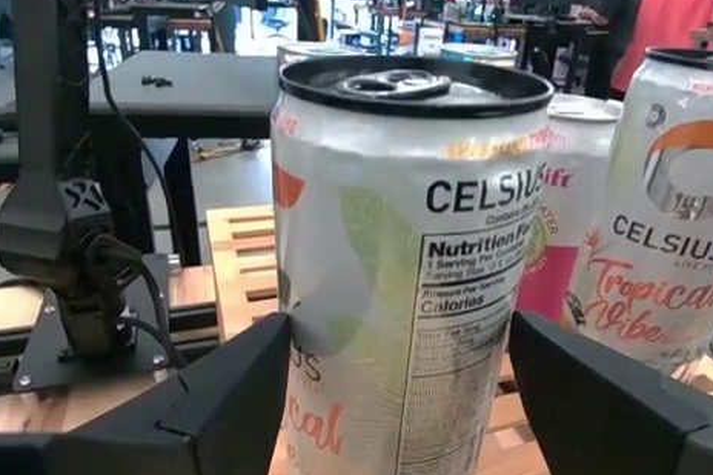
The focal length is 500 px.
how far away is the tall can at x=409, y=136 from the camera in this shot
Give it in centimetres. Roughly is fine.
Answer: The depth is 8 centimetres.
